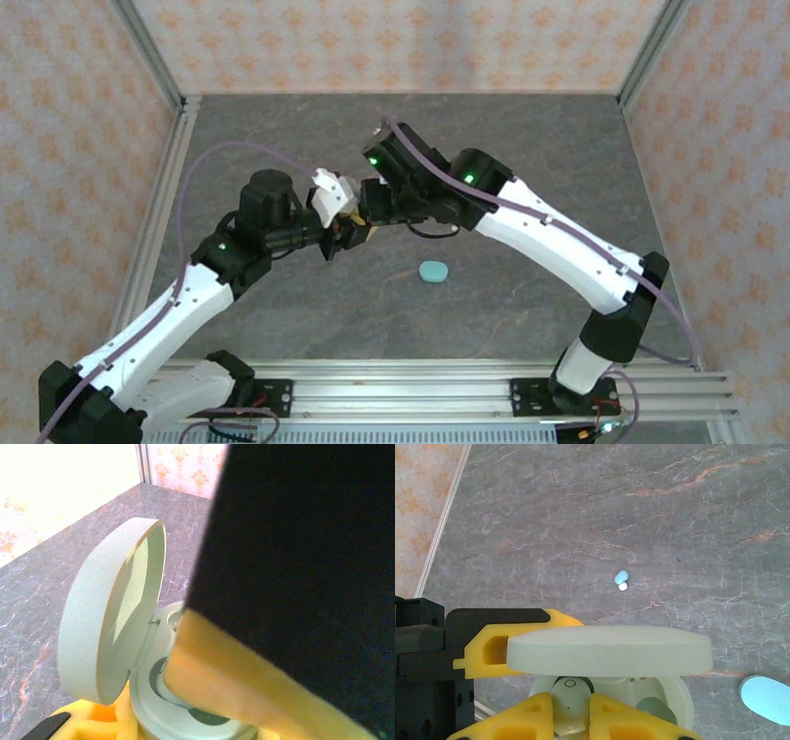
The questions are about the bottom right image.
the light teal earbud near (621, 578) lateral position vs fingertips: right: 67mm
L/R offset from the gripper to the lid near (608, 650): right: 8mm
jaw tip to the whitish-mint earbud near (574, 708) distance: 7mm
the light teal earbud near (621, 578) depth along approach from the gripper tips: 282mm
the lid near (608, 650) vertical misalignment, end effector frame: up: 33mm
